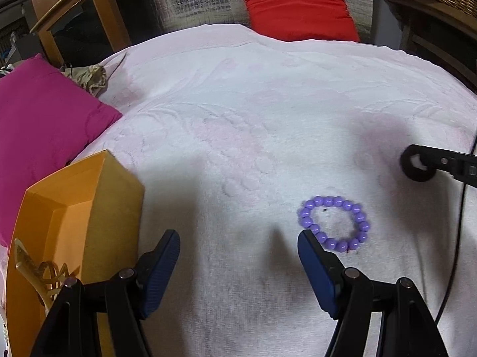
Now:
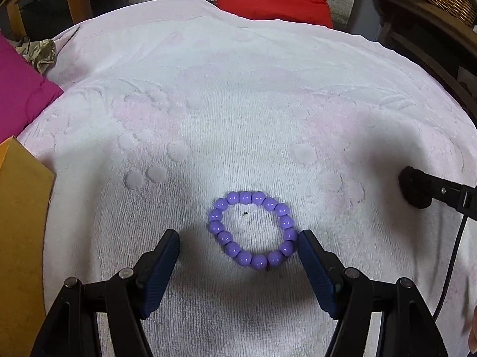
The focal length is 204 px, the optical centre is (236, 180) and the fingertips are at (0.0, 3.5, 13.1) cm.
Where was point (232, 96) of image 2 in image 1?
[301, 119]
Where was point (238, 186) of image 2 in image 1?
[317, 190]
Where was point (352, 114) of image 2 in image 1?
[394, 127]
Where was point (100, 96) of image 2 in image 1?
[174, 119]
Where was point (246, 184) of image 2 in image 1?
[323, 188]
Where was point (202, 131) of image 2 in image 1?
[282, 148]
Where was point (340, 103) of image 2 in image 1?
[383, 118]
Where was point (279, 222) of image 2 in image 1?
[355, 217]
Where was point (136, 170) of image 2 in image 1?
[232, 181]
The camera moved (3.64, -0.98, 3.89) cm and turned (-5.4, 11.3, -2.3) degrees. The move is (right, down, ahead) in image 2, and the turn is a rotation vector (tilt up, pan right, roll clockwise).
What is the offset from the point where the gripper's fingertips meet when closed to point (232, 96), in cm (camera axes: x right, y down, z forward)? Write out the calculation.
In image 1: (301, 119)
Lens distortion: too large to triangulate
Estimated depth ≈ 18.0 cm
Right of the camera ≈ -0.4 cm
Down from the camera ≈ -7.8 cm
From the fingertips = (right, down, depth) - fingertips = (-0.4, -7.8, 18.0) - (0.0, 3.5, 13.1) = (-0.4, -11.3, 4.9) cm
Is that point where the fingertips would close? no
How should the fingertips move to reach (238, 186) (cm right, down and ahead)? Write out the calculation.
In image 1: (317, 190)
Lens distortion: too large to triangulate
Estimated depth ≈ 13.8 cm
Right of the camera = (x - centre x) × depth / focal length = (238 - 236) × 13.8 / 204 = 0.1 cm
Down from the camera = (y - centre y) × depth / focal length = (186 - 180) × 13.8 / 204 = 0.4 cm
From the fingertips = (right, down, depth) - fingertips = (0.1, 0.4, 13.8) - (0.0, 3.5, 13.1) = (0.1, -3.1, 0.7) cm
Is that point where the fingertips would close? no
